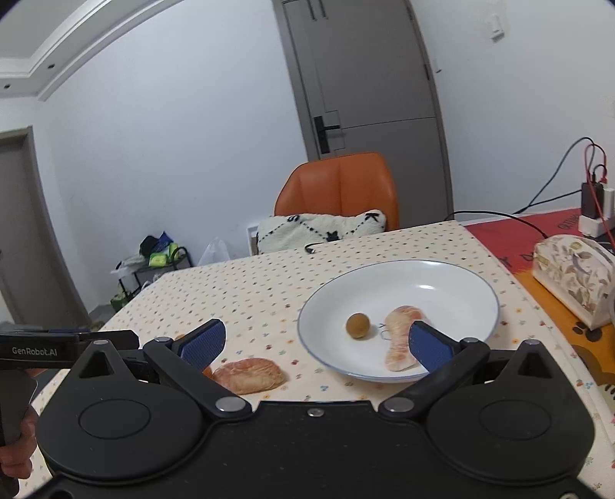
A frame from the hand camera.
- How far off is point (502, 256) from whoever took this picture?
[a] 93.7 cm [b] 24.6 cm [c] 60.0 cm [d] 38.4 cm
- [d]
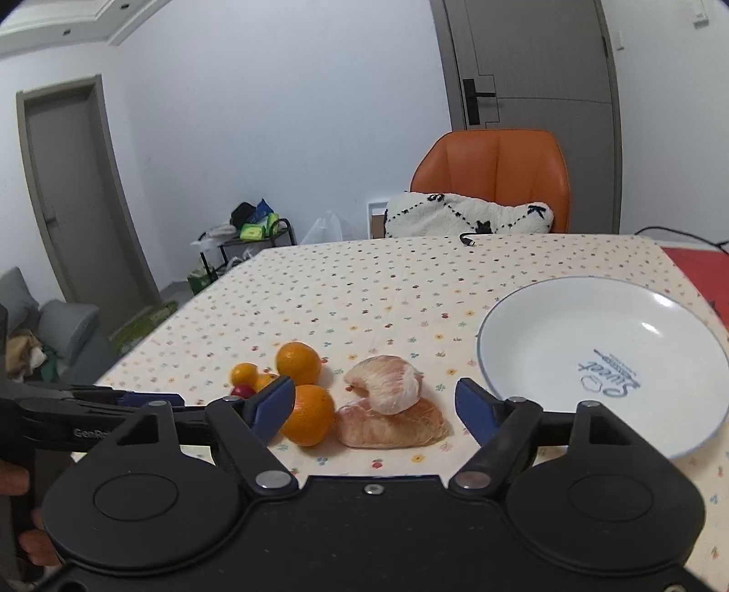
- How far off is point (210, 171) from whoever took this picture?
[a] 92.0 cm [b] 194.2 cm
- [b]
